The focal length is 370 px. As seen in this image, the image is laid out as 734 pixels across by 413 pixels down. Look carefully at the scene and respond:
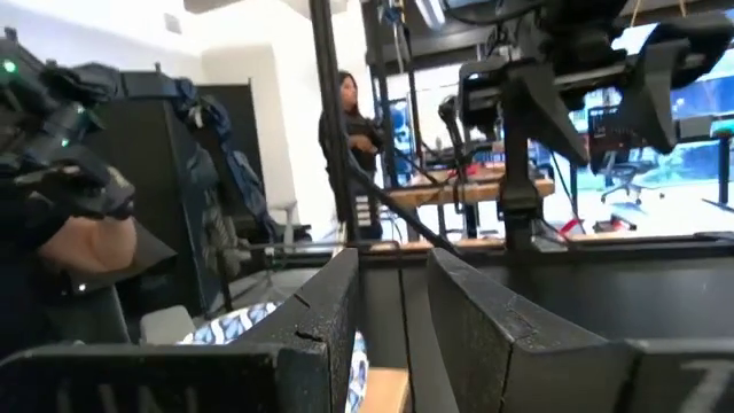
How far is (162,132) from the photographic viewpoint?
2.122 metres

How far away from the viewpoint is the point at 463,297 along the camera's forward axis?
0.077 metres

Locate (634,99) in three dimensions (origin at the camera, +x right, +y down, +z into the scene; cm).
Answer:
(19.2, -7.5, 26.4)

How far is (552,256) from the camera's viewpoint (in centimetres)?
69.9

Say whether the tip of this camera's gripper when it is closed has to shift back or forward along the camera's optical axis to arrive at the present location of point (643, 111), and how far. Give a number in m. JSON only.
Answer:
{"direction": "forward", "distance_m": 0.145}

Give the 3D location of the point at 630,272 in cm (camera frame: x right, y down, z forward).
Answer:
(42.6, 10.9, 59.8)

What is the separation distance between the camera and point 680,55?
0.264 metres

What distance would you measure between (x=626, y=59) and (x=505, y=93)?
9.1 cm

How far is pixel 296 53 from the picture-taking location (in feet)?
13.248

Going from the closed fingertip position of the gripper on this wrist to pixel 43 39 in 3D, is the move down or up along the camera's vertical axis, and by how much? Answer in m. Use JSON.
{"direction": "up", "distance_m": 1.269}

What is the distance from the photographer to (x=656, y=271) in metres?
0.591

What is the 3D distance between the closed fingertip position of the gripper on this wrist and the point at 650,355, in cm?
7.6

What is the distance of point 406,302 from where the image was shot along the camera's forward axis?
583 millimetres

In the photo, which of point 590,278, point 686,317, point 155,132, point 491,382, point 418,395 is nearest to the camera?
point 491,382

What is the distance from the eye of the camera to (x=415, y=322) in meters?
0.518

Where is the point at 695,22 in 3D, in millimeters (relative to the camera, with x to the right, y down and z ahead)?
(232, -128, 261)

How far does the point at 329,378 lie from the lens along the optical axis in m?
0.064

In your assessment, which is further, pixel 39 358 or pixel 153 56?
pixel 153 56

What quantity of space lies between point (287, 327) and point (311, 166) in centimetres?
418.6

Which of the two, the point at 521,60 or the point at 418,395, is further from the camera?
the point at 418,395

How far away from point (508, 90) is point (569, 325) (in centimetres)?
25.2

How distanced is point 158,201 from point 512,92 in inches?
89.92

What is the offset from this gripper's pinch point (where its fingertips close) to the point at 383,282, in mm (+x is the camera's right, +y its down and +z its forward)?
(21, 122, 565)

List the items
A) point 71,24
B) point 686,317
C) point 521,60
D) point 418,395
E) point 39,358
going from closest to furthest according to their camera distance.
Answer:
point 39,358, point 521,60, point 418,395, point 686,317, point 71,24

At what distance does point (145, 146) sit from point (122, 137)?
0.135 m

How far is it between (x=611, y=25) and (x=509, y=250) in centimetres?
54.0
